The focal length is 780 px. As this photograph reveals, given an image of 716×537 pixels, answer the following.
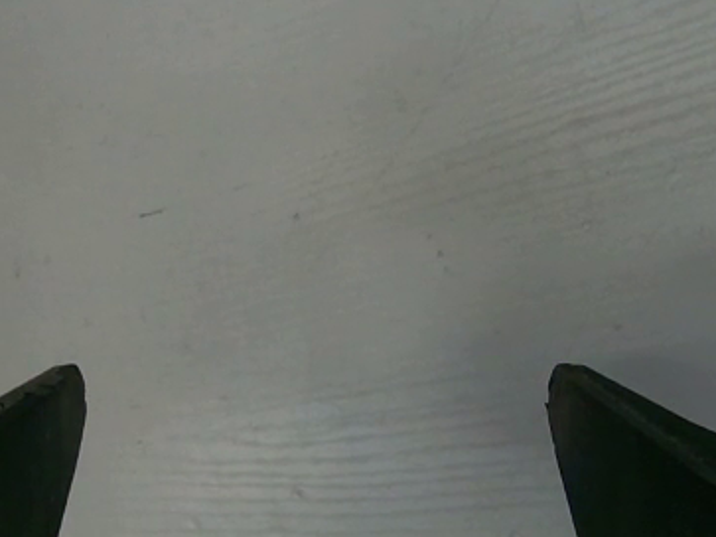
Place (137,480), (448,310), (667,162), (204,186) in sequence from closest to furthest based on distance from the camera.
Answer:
(667,162) < (448,310) < (204,186) < (137,480)

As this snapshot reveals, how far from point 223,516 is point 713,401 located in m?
0.143

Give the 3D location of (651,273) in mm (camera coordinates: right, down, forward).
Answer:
(68, 1, 182)

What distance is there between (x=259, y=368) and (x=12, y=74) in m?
0.131

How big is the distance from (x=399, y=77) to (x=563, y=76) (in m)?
0.041

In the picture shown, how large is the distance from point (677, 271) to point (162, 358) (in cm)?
15.0

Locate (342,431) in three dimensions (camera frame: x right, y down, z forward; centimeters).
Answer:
(-0.5, 4.6, 21.8)

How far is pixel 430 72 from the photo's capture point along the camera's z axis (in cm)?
19.9

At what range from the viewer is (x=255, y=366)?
0.227m

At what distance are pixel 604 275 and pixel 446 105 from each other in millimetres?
57

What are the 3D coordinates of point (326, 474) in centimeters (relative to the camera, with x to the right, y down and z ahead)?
(-0.9, 5.9, 22.1)

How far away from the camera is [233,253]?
0.227 metres

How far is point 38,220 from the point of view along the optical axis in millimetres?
256

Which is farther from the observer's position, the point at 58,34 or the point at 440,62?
the point at 58,34

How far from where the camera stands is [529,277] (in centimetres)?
19.3

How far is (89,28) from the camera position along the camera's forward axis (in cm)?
24.1

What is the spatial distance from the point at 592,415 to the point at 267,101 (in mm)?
132

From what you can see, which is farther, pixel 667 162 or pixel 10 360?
pixel 10 360

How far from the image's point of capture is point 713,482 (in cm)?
8.9

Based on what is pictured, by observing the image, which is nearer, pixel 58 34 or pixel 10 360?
pixel 58 34

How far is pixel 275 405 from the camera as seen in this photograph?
226mm

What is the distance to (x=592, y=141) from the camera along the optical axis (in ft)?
0.606

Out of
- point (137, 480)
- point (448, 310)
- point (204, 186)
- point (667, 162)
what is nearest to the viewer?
point (667, 162)
